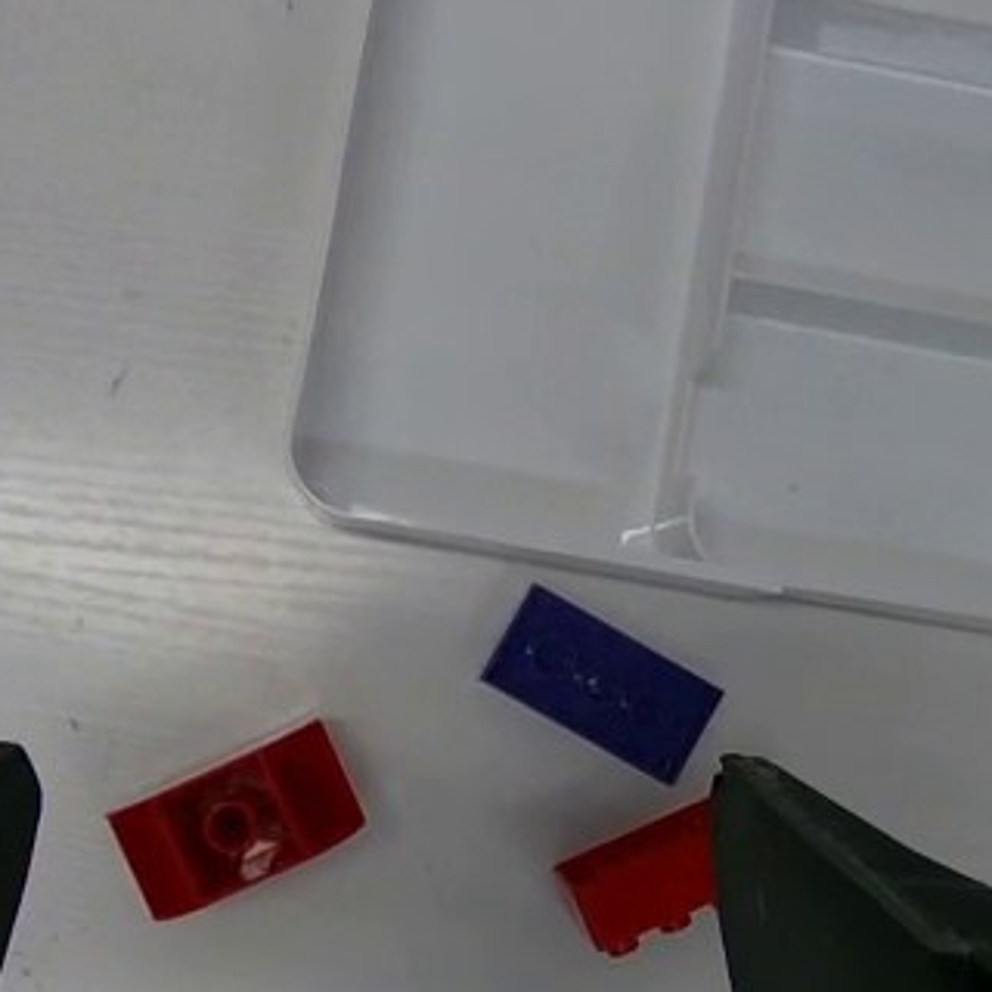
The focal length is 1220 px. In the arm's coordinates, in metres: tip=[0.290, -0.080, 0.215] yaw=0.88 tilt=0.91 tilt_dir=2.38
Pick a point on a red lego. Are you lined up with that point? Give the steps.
Red lego: at (265, 813)
Going straight down, the gripper lands at: (332, 713)
Error right in the picture ≈ -0.019 m
Error up in the picture ≈ -0.025 m
Picture right, in the arm's axes = (cos(yaw), sin(yaw)) = (cos(0.88), sin(0.88)) = (0.637, 0.771)
Picture up, in the arm's axes = (-sin(yaw), cos(yaw)) = (-0.771, 0.637)
Move = error right × picture right + error up × picture up = -0.019 × (0.637, 0.771) + (-0.025) × (-0.771, 0.637) = (0.007, -0.031) m
New position = tip + move = (0.290, -0.080) + (0.007, -0.031) = (0.297, -0.111) m
Length of the move = √(0.007² + (-0.031)²) = 0.032 m
Lined up (within 0.02 m)? 0.032 ≥ 0.02, so no
